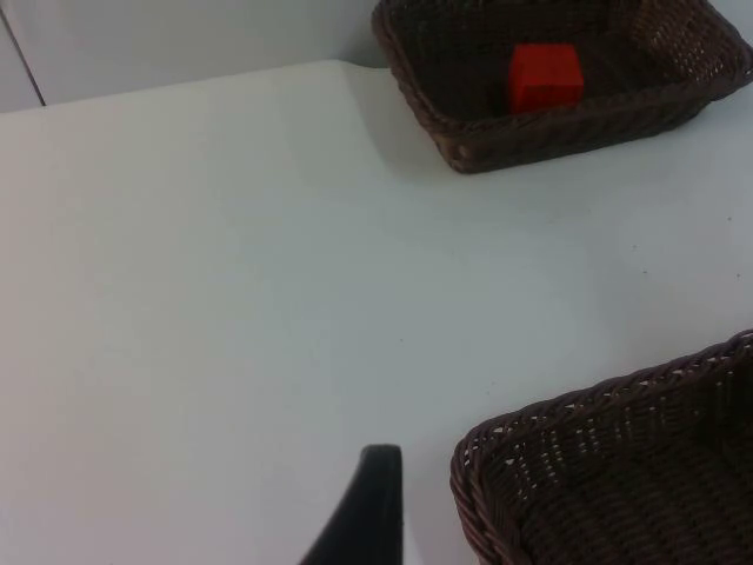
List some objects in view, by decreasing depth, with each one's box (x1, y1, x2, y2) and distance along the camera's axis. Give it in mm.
- brown wicker basket: [373, 0, 753, 173], 673 mm
- red cube: [508, 44, 584, 113], 580 mm
- brown wicker basket: [451, 331, 753, 565], 442 mm

